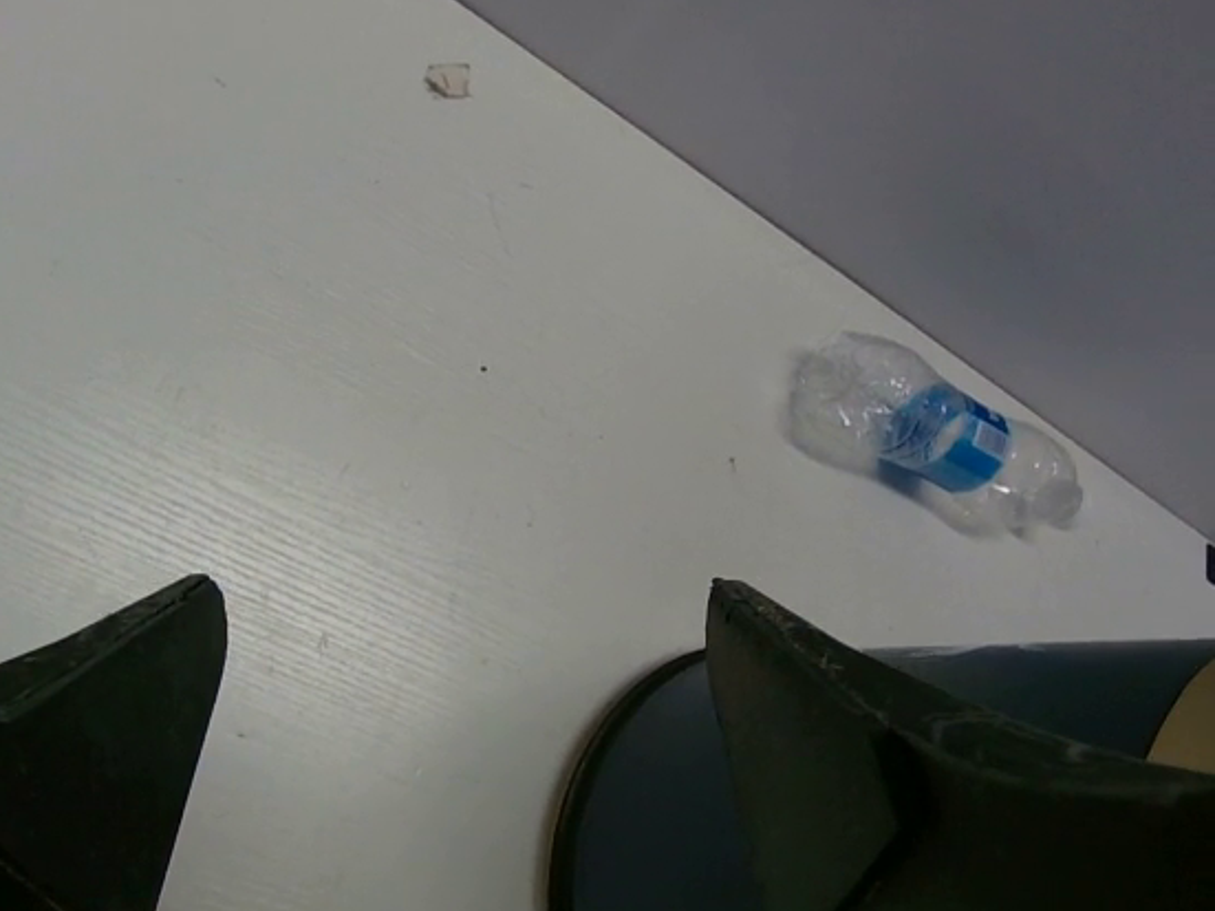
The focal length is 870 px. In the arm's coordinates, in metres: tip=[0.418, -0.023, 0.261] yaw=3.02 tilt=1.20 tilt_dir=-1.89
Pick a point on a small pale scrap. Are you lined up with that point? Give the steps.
Small pale scrap: pixel (448, 80)
Spot straight below the gripper: (213, 675)
Offset right in the image ≈ 0.092 m
Offset up in the image ≈ 0.319 m
Image right, in the arm's axes = (cos(yaw), sin(yaw)) = (cos(3.02), sin(3.02)) = (-0.993, 0.121)
Image up, in the arm's axes = (-sin(yaw), cos(yaw)) = (-0.121, -0.993)
Move = offset right · image right + offset up · image up = 0.092 · (-0.993, 0.121) + 0.319 · (-0.121, -0.993) = (-0.130, -0.306) m
Target = tip + move = (0.418, -0.023) + (-0.130, -0.306) = (0.288, -0.329) m
Length of the move = √((-0.130)² + (-0.306)²) = 0.332 m
Lined up (within 0.02 m)? 0.332 ≥ 0.02, so no
